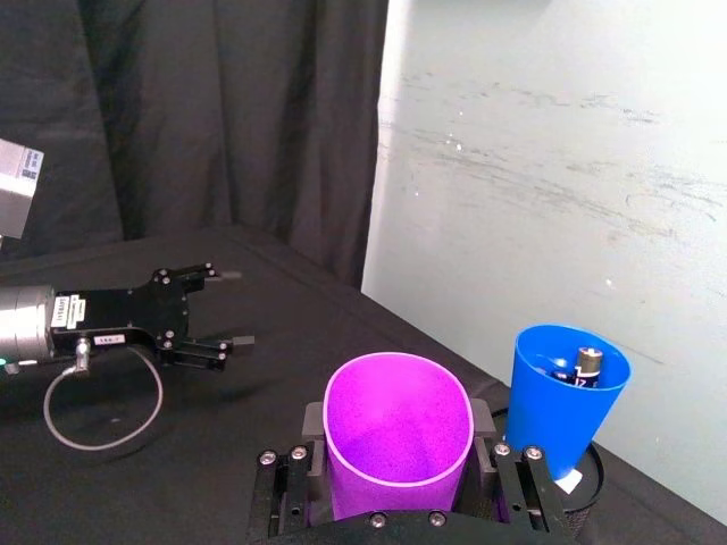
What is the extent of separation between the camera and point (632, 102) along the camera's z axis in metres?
0.60

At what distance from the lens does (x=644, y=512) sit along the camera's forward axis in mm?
374

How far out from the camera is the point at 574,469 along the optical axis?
0.29 m

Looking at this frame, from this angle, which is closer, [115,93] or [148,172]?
[115,93]

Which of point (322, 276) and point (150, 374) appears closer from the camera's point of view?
point (150, 374)

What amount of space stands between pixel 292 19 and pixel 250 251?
0.41m

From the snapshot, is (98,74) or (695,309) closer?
(695,309)

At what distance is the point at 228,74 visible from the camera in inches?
29.71

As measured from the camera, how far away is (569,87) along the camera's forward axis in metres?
0.66

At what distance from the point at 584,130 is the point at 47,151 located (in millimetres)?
794

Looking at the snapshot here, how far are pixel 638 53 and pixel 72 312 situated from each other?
0.71 meters

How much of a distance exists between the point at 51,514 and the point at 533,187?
2.400 feet

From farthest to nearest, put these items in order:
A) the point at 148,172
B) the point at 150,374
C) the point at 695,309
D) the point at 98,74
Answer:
1. the point at 148,172
2. the point at 98,74
3. the point at 695,309
4. the point at 150,374

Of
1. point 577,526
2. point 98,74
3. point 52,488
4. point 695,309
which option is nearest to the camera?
point 577,526

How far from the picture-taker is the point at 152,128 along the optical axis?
0.73 meters

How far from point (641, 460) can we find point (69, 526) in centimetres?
78.0

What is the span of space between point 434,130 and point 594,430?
71.1 centimetres

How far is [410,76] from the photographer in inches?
34.42

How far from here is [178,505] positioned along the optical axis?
34.4cm

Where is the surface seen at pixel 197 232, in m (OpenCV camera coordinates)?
(-0.310, -0.077, 0.837)

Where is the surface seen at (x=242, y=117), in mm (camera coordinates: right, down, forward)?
(-216, -280, 802)

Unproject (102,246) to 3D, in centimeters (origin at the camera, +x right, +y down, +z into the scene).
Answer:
(-43.5, -4.4, 74.4)

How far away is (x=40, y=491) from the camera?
0.34 meters
